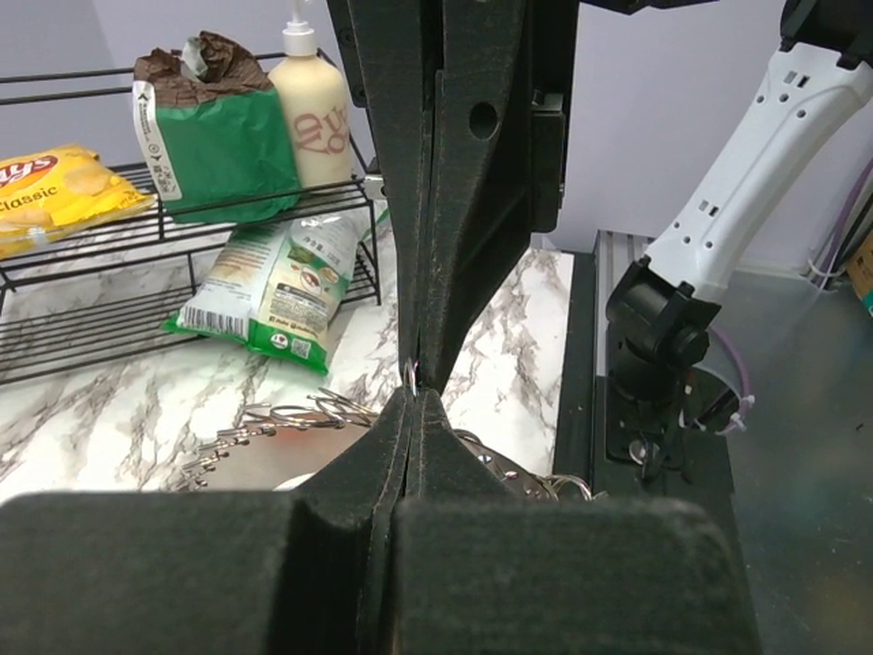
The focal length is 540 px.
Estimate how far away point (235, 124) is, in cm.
48.0
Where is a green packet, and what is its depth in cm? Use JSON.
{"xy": [270, 294], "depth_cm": 55.1}
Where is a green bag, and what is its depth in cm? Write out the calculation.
Pixel: (210, 128)
Opposite edges: (142, 149), (282, 113)
Apparent size = √((282 - 142)² + (149 - 113)²) = 145 px
Actual size ≈ 12.9 cm
Distance from the camera = focal length × actual size / apparent size = 540 × 12.9 / 145 = 48.0 cm
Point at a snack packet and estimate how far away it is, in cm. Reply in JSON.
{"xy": [59, 191], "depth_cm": 49.3}
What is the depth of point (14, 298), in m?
0.658
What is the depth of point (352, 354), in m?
0.601
